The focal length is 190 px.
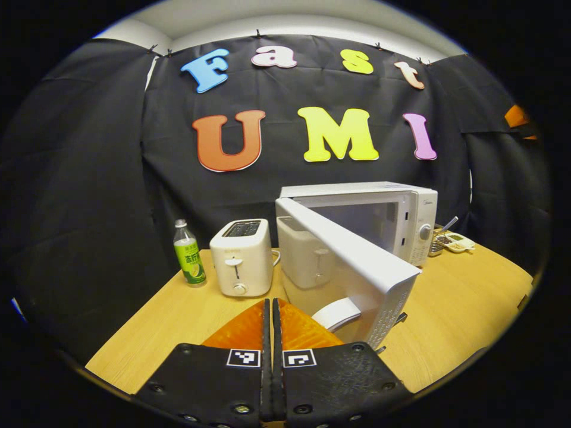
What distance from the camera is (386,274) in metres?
0.095

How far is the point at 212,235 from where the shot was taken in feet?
2.421

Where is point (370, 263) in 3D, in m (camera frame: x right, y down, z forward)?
(0.055, 0.036, 0.110)

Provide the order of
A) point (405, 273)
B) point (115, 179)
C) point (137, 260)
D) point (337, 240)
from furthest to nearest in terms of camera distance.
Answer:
point (137, 260) > point (115, 179) > point (337, 240) > point (405, 273)

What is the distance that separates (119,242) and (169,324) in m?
0.477

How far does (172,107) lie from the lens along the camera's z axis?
61.0cm

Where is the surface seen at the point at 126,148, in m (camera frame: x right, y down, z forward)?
(-0.624, -0.301, 0.510)

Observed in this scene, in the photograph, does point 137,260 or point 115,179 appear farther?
point 137,260

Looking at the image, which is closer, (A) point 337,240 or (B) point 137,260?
(A) point 337,240

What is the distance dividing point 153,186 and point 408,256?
0.948 metres

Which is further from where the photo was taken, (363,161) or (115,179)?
(363,161)

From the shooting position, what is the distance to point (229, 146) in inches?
27.28

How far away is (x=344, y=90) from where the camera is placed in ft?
2.266

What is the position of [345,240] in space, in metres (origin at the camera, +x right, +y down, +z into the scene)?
(0.051, 0.025, 0.152)

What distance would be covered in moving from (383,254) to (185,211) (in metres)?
0.767

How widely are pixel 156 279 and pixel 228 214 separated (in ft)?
1.548

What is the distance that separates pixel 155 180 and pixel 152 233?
255 millimetres

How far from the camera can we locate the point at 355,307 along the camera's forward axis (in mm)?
112

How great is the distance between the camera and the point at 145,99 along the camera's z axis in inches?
21.73

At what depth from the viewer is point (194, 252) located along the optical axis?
415mm

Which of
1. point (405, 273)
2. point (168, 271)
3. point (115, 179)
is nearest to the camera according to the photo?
point (405, 273)

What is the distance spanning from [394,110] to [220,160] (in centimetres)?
87.4

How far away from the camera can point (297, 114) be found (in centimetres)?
70.1
